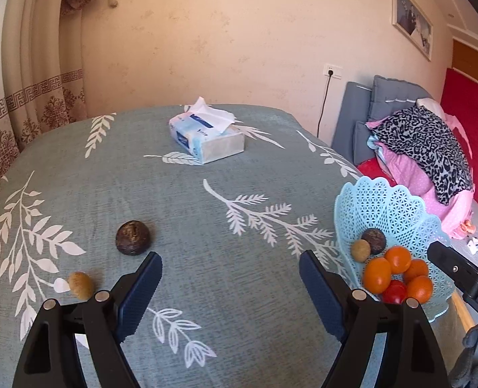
What distance is the small brown kiwi located at <81, 285> from the camera at? Round it. -> 14 centimetres.
How long would a straight line from the tissue box located at <207, 140> to the spot at pixel <173, 171> be? Round it. -> 7 centimetres.
Which of the tissue box located at <207, 140> and the loose dark passion fruit located at <133, 237> is at the front, depth-wise? -> The loose dark passion fruit.
What's the camera's distance to the spot at pixel <173, 171>? Round it. -> 31 centimetres.
How far are the table located at <166, 195> and the small brown kiwi located at <81, 285> from each other? Round it. -> 16 centimetres.
For the log: distance between the loose dark passion fruit located at <133, 237> and the spot at pixel <194, 32>? Round it. -> 106 centimetres.
Estimate depth: the table located at <166, 195>. Round it. -> 27 centimetres.
